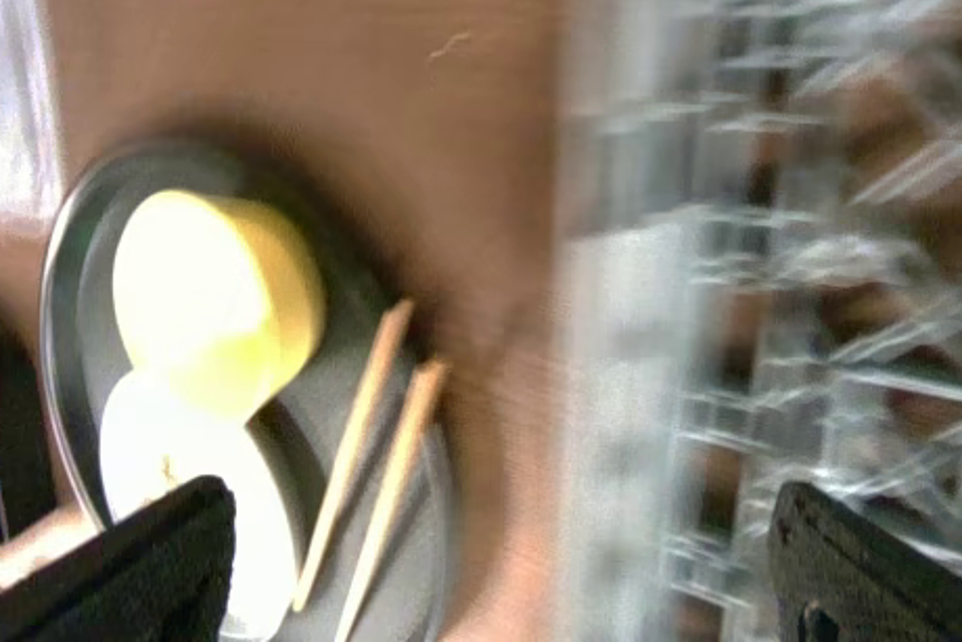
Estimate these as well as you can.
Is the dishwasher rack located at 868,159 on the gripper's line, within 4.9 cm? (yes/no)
no
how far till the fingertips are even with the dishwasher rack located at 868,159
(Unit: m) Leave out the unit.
0.14
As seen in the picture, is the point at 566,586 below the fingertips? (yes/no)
yes
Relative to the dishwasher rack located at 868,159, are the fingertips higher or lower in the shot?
lower
